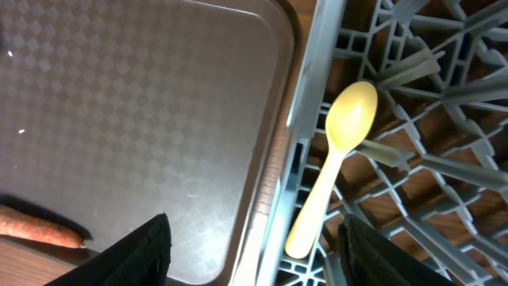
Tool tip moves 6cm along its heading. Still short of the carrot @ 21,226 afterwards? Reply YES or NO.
YES.
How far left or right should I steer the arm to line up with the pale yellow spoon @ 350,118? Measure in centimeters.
7.1cm right.
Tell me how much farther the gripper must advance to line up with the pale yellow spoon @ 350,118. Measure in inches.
Approx. 4.1in.
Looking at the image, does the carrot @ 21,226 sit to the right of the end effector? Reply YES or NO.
NO.
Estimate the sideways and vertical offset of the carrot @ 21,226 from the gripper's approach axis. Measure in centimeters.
23.8cm left / 11.7cm down.
